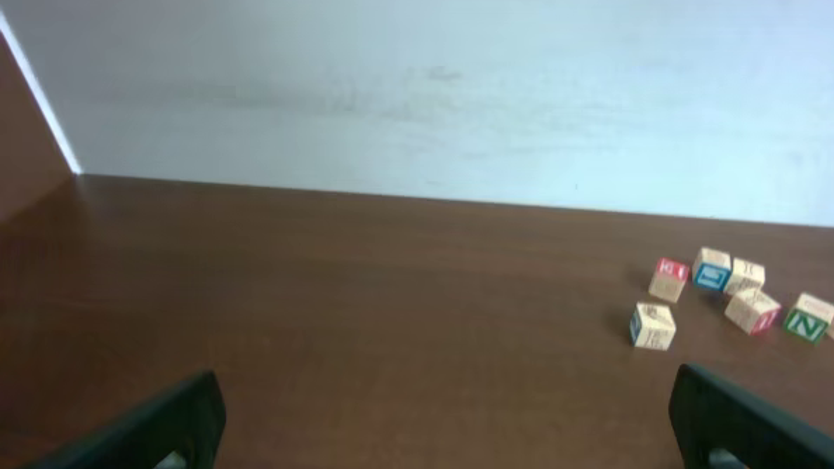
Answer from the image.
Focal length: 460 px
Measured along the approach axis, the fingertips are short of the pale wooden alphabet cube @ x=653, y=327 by 26 centimeters.
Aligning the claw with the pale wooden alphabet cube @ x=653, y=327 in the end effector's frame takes 19 centimeters right and 19 centimeters down.
